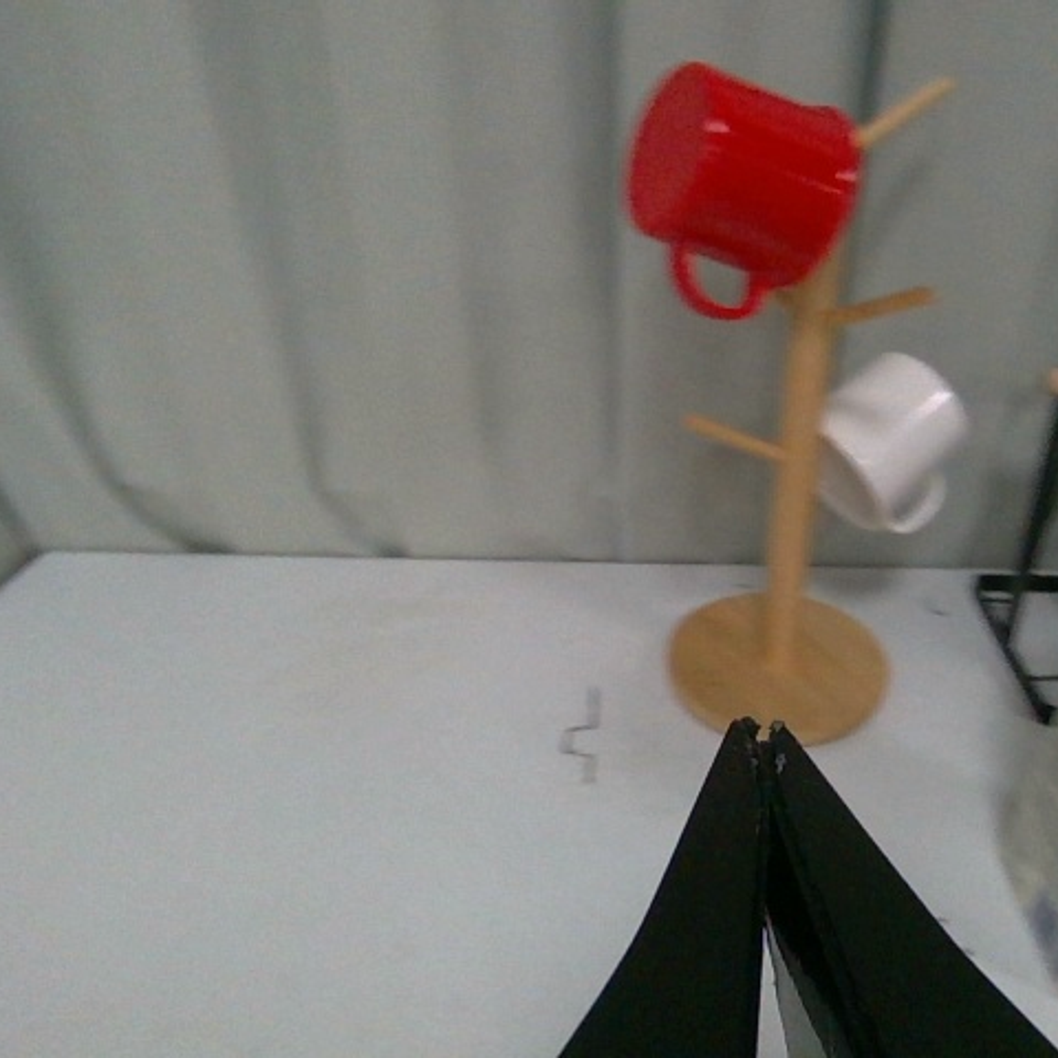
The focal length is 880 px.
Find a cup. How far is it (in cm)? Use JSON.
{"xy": [741, 175], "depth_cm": 32.0}
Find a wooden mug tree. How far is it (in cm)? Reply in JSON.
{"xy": [772, 655], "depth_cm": 48.5}
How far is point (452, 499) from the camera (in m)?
0.56
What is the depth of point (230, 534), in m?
0.59
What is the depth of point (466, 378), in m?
0.50
